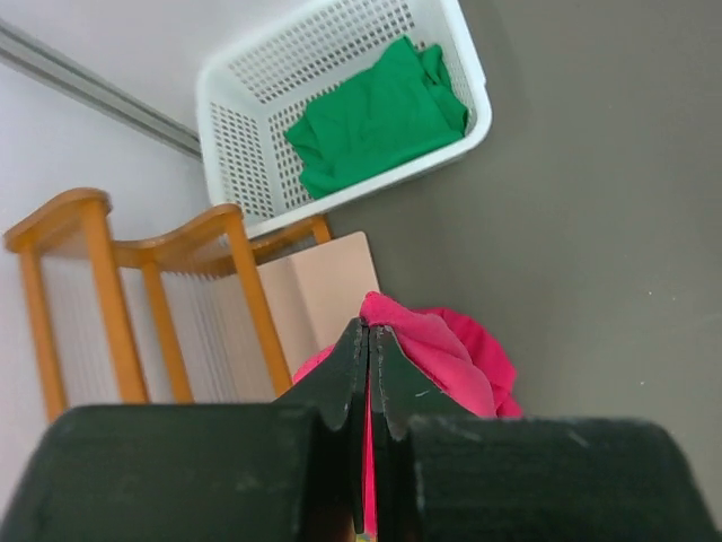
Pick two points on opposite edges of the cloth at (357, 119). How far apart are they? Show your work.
Real size ≈ 22.7 cm
Edge pixels: (294, 146), (449, 80)
Size in the image = √((449 - 294)² + (146 - 80)²) = 168 px
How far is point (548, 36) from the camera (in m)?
0.518
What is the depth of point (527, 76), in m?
0.523
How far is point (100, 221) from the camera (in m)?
0.362
